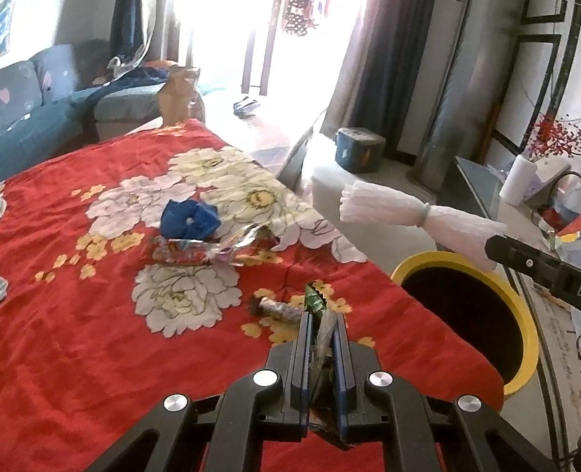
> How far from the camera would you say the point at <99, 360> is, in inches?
7.4 inches
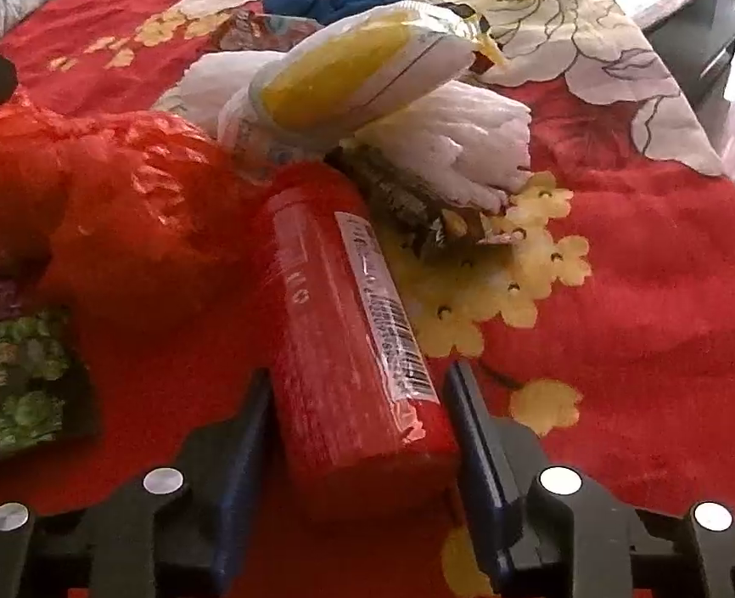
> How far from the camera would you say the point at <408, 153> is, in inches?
5.7 inches
